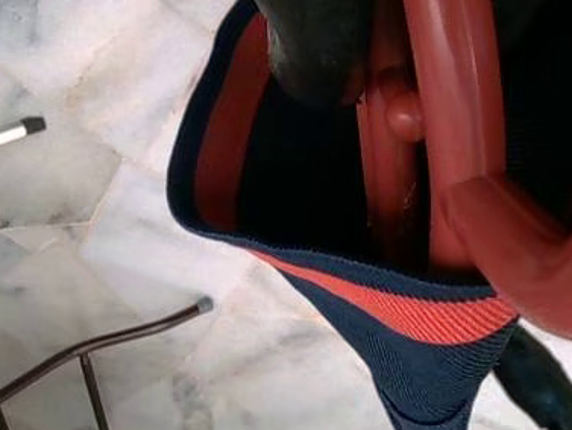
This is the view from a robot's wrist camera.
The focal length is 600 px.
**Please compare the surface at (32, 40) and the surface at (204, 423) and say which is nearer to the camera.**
the surface at (32, 40)

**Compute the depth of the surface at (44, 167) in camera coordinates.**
1046 mm

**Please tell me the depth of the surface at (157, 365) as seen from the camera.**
1236 mm

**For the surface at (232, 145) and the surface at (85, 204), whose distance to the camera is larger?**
the surface at (85, 204)

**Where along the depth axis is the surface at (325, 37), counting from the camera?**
65 mm

